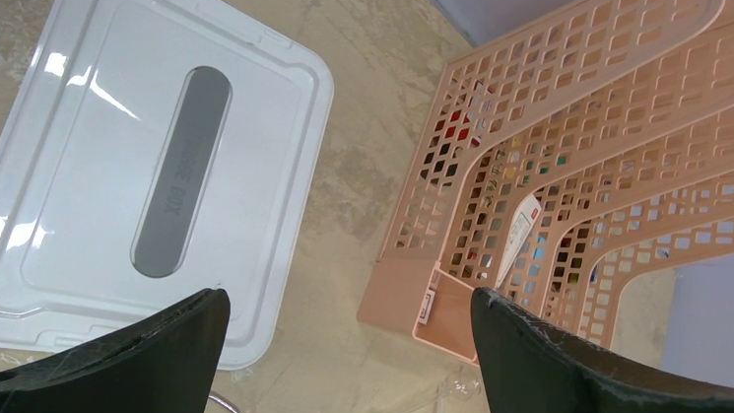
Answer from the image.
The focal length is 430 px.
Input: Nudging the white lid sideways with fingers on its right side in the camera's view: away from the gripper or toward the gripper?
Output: away from the gripper
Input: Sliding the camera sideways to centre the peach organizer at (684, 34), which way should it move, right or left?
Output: right
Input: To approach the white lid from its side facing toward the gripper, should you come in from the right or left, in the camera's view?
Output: right
